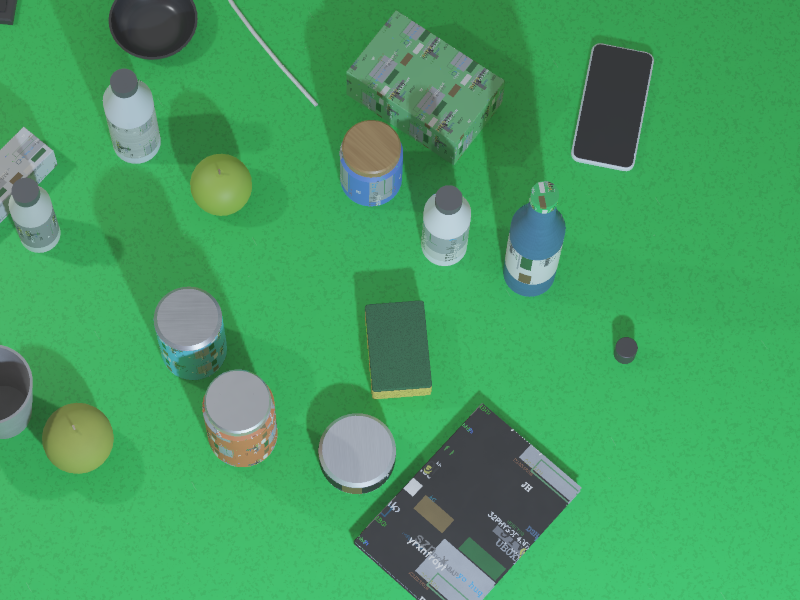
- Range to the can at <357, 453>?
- roughly 8.3 feet
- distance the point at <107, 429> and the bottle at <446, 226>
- roughly 1.4 feet
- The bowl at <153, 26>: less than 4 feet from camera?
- nope
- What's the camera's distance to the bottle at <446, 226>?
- roughly 8.3 feet
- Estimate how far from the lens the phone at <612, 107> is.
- roughly 8.9 feet
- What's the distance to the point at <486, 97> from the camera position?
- roughly 8.7 feet
